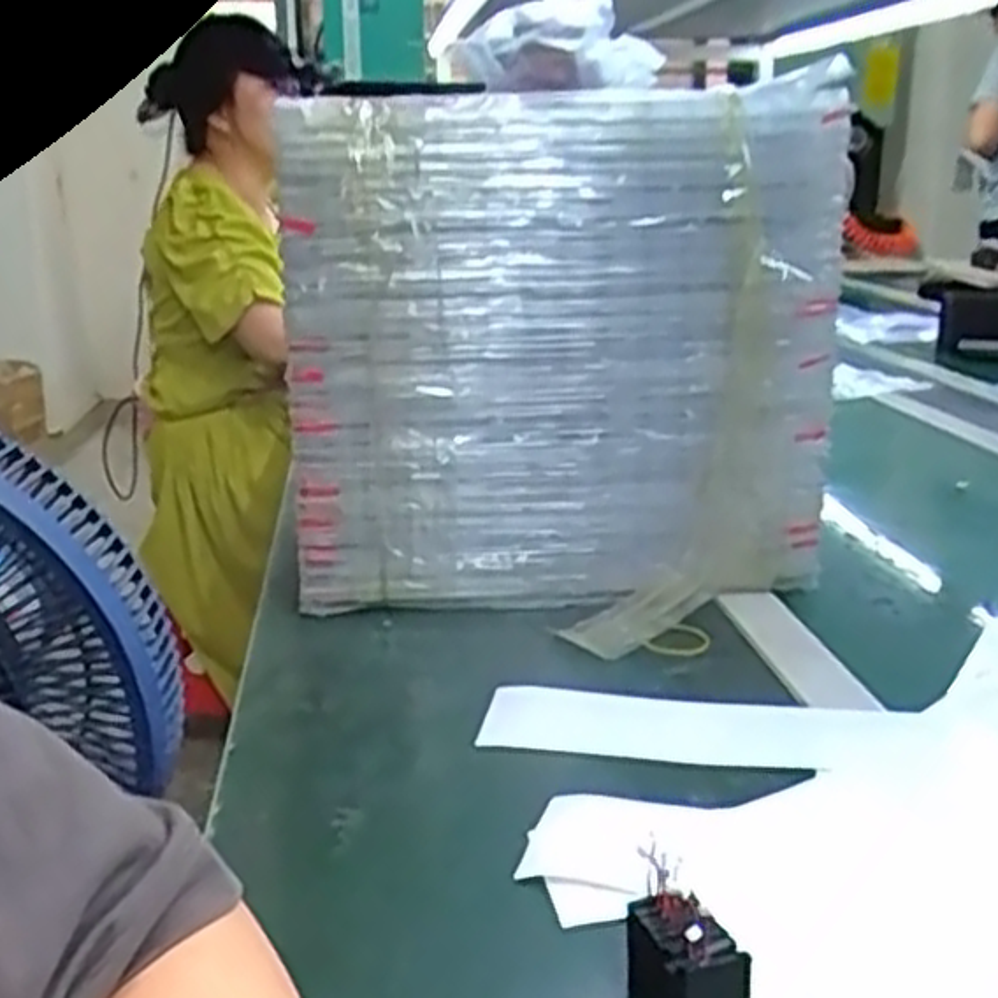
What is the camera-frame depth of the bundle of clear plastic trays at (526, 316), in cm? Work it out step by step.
Edges: (290, 348), (833, 348)
Real size parallel to the image plane ≈ 33.8 cm
Size in the image = 833 - 290 = 543 px
Focal length ≈ 1140 px
Distance from the camera = focal length × real size / size in the image = 1140 × 33.8 / 543 = 71.0 cm
